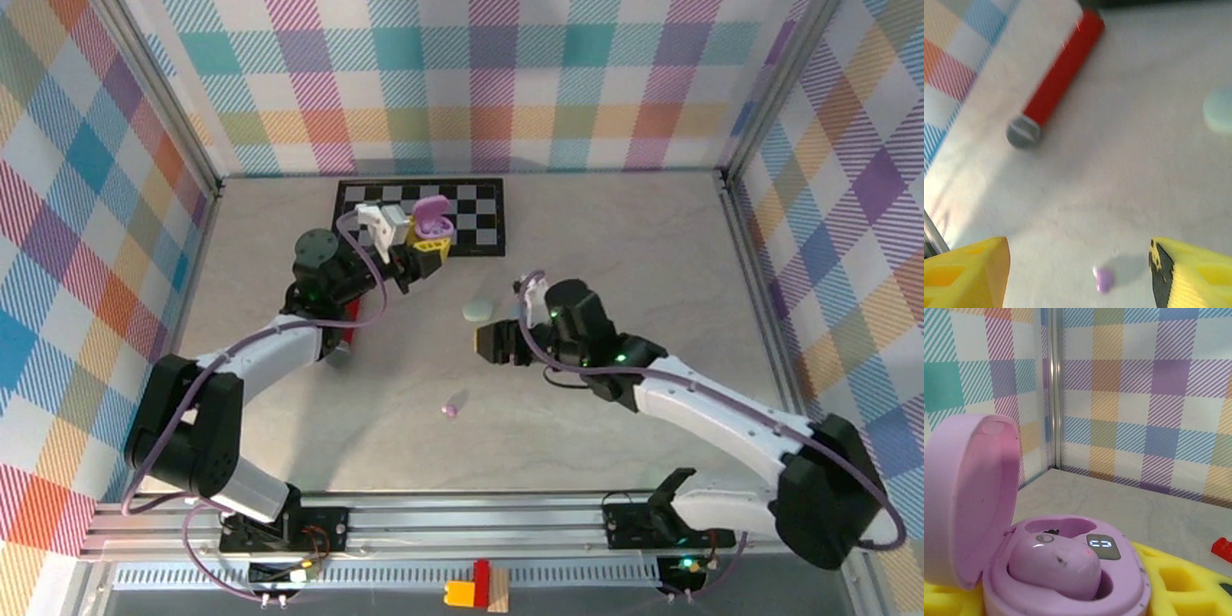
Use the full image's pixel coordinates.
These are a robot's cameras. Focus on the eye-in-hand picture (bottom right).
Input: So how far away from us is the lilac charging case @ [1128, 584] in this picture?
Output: 5.9 centimeters.
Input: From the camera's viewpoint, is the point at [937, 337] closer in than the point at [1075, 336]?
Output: Yes.
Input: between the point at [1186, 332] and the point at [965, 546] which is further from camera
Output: The point at [1186, 332].
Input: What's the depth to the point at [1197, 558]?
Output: 47.4 centimeters.
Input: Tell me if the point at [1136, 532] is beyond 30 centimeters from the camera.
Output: Yes.
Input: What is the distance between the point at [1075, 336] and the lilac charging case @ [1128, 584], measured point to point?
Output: 78.7 centimeters.
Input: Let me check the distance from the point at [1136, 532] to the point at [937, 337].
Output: 54.7 centimeters.
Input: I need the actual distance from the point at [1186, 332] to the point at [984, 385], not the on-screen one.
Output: 49.8 centimeters.
